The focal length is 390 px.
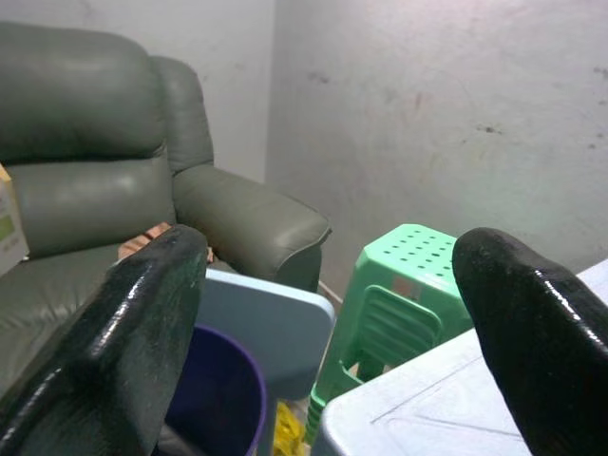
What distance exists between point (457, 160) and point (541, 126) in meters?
0.199

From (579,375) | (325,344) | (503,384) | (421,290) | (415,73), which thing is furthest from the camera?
(415,73)

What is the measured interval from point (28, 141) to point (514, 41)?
1.167m

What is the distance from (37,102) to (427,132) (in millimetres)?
987

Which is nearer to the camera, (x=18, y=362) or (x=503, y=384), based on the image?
(x=503, y=384)

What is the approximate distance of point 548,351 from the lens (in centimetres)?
6.7

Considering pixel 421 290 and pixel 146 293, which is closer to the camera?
pixel 146 293

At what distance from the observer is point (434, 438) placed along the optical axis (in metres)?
0.254

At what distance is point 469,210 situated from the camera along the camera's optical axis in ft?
3.179

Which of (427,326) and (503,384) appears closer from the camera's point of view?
(503,384)

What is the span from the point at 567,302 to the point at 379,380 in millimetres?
254

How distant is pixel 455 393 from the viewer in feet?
0.957

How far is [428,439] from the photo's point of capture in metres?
0.253

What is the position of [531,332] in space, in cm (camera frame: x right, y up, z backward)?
(4.2, -2.0, -7.1)

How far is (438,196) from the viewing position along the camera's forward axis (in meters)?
1.033

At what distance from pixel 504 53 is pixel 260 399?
0.871 metres

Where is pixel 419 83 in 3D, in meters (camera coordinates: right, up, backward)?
(0.312, 0.379, -1.026)

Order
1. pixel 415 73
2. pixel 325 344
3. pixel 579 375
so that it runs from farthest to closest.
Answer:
pixel 415 73, pixel 325 344, pixel 579 375

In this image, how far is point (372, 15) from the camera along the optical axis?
1.119 m

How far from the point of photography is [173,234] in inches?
3.59

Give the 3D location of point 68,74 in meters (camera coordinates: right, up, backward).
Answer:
(-0.597, 0.383, -0.980)

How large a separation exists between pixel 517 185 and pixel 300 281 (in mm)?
550

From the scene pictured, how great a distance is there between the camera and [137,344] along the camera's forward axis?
0.061 meters
